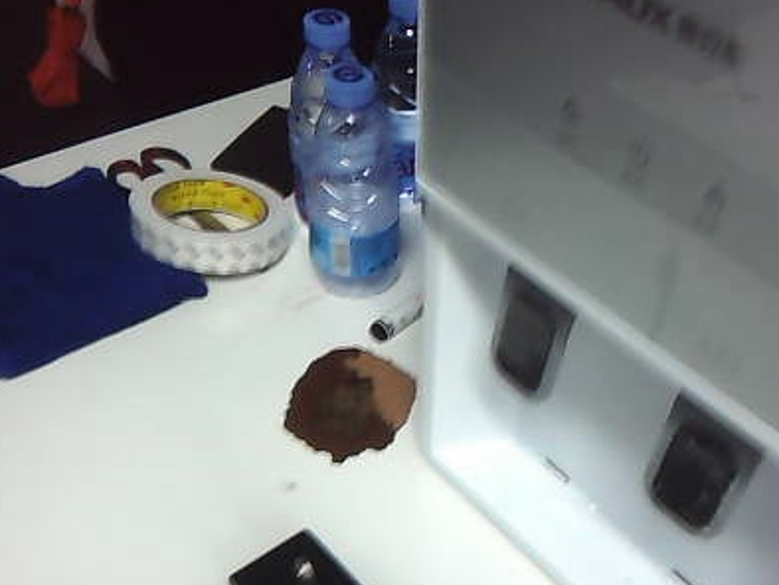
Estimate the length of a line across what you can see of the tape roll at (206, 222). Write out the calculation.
Real size ~ 11.4 cm
Opposite edges: (131, 222), (291, 222)
Size in pixels = 291 - 131 = 160 px
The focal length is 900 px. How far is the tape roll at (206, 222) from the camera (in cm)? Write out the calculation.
Distance = focal length * real size / size in pixels = 900 * 11.4 / 160 = 64.1 cm
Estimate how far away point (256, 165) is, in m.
0.766
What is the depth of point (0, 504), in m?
0.530
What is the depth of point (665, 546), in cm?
50.0
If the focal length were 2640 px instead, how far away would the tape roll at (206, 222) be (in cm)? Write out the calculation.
Distance = focal length * real size / size in pixels = 2640 * 11.4 / 160 = 188.1 cm
